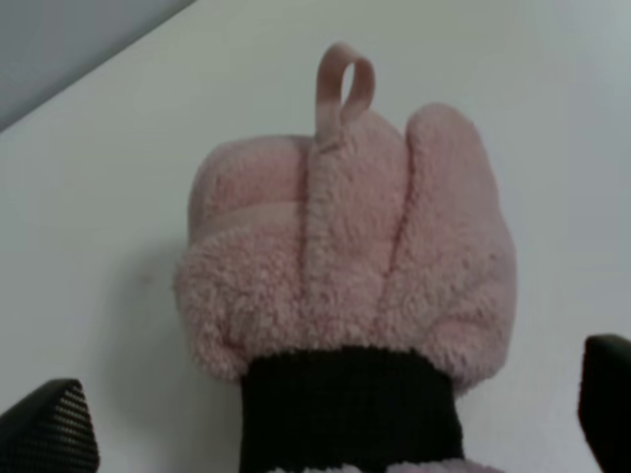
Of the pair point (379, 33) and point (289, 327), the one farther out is point (379, 33).
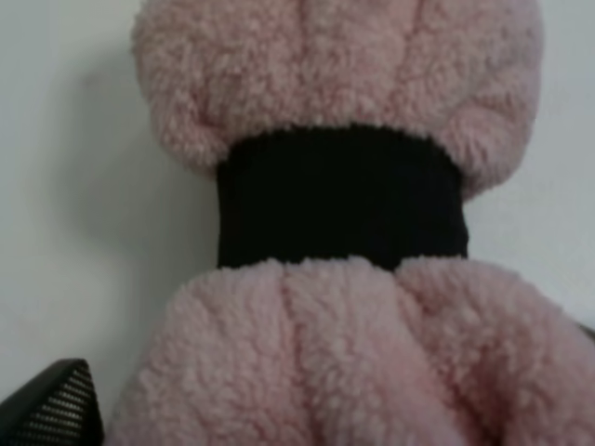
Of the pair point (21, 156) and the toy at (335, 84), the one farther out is point (21, 156).
